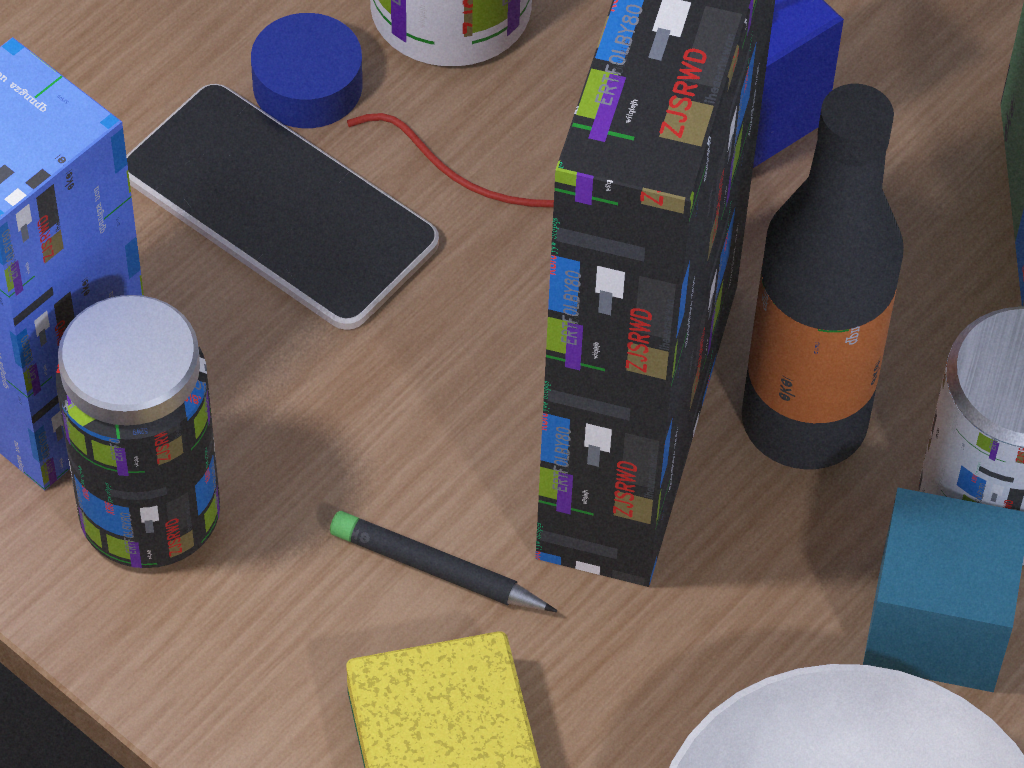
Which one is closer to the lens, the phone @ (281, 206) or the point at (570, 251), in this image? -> point at (570, 251)
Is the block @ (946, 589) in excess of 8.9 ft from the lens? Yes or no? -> No
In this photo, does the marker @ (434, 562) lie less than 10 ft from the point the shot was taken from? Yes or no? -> Yes
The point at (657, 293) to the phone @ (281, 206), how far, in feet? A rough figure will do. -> 1
